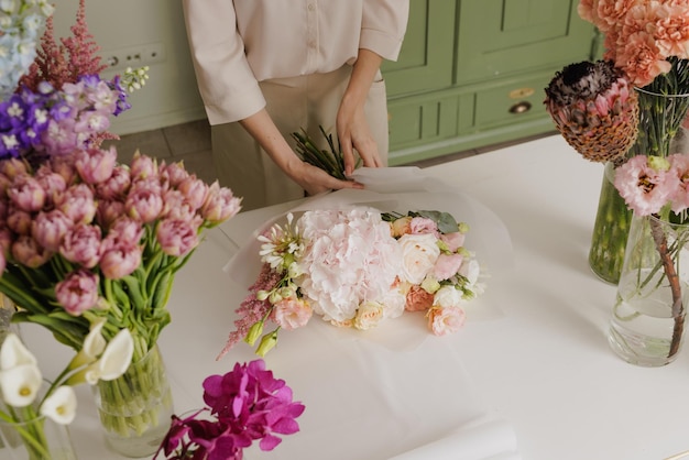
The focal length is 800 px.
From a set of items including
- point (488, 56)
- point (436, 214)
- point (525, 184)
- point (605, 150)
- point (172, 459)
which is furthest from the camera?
point (488, 56)

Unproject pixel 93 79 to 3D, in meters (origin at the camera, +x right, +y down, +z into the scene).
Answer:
(-0.24, -0.15, 0.77)

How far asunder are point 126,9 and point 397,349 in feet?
7.69

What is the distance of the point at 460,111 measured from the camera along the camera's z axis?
3152mm

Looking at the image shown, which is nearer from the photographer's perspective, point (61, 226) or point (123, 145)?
point (61, 226)

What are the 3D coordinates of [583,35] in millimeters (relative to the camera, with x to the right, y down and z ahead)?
(939, -762, 3131)

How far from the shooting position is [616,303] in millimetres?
1198

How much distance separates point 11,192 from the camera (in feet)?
2.39

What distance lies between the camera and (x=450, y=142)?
3.21 m

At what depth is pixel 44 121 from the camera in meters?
0.74

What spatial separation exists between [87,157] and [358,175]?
725mm

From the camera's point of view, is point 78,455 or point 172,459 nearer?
point 172,459

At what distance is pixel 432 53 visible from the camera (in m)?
2.95

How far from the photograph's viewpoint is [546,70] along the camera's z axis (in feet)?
10.4

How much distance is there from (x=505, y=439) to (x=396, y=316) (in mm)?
280

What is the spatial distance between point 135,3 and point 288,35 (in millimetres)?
1617

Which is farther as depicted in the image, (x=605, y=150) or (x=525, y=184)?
(x=525, y=184)

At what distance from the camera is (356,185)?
56.2 inches

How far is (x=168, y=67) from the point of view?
3279 millimetres

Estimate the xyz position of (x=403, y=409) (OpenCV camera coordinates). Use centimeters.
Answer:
(8, 25, 111)

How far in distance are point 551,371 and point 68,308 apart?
0.73 meters

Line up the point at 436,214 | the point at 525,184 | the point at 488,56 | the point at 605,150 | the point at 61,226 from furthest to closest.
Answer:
1. the point at 488,56
2. the point at 525,184
3. the point at 436,214
4. the point at 605,150
5. the point at 61,226

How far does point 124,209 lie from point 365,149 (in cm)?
98
